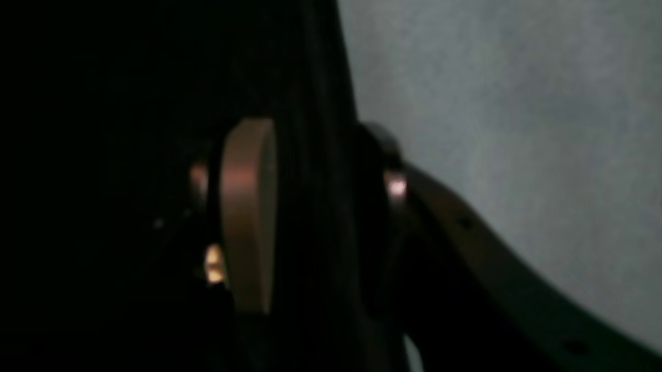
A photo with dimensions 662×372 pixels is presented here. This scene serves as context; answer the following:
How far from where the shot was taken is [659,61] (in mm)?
146

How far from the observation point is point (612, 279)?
0.487ft

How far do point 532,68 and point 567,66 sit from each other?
0.011 meters

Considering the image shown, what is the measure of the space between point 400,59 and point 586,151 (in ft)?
0.225

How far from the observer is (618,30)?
148mm

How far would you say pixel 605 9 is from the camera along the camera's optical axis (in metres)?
0.148

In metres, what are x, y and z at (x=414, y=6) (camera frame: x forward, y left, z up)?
(0.159, -0.029, 0.064)

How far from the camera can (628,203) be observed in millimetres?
148

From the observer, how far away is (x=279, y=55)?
0.168 meters

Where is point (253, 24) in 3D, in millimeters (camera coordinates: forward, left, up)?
(170, 30, 62)

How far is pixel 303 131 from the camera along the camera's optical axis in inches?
6.55

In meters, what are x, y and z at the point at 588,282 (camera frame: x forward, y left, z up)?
(0.150, -0.084, -0.031)

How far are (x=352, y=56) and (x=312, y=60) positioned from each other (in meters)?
0.015

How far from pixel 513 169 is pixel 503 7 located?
0.181ft

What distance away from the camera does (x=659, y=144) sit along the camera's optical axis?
14.6cm

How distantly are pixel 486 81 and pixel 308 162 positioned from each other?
0.221 feet

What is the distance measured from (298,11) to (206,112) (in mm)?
53

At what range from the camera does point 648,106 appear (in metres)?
0.146
